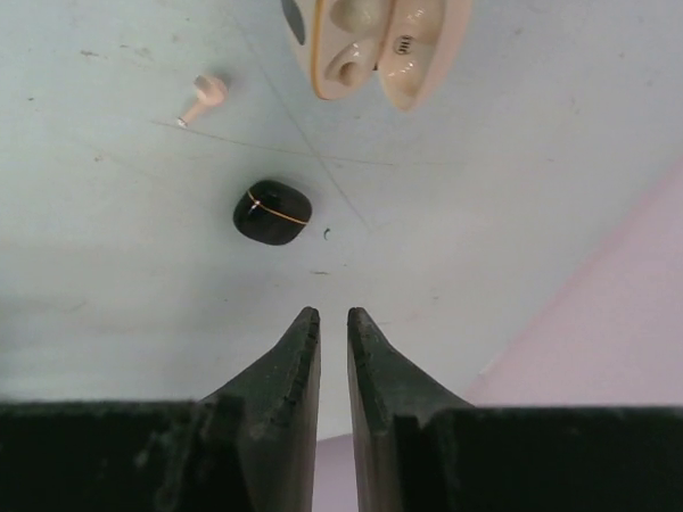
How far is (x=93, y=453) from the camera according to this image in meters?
0.03

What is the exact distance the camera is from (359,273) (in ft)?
1.51

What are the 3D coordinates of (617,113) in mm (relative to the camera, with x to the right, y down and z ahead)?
(268, -139, 477)

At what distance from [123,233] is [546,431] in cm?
31.9

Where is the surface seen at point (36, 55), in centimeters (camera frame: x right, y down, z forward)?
(-14.2, -9.3, 22.2)

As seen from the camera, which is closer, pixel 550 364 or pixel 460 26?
pixel 460 26

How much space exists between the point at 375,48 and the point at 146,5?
0.479 ft

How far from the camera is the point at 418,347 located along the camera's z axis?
2.087ft

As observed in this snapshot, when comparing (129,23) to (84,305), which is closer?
(129,23)

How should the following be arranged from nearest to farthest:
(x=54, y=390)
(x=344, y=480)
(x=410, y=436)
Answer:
(x=410, y=436) → (x=54, y=390) → (x=344, y=480)

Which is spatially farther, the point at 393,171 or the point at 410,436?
the point at 393,171

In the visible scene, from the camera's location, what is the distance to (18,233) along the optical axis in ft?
0.91

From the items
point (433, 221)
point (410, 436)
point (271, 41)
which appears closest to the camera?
point (410, 436)

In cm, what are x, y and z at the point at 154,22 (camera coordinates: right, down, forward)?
(-9.2, -11.5, 23.6)

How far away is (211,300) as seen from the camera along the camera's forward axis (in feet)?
1.29

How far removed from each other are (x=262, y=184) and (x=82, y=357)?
198mm

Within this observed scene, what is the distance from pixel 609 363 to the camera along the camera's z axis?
2.197 ft

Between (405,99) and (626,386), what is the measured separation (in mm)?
654

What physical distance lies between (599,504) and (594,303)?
29.13 inches

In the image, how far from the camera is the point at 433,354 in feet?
2.21

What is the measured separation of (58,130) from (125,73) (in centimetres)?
4.6

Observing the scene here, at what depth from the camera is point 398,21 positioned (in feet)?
0.44

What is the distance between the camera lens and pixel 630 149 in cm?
53.7
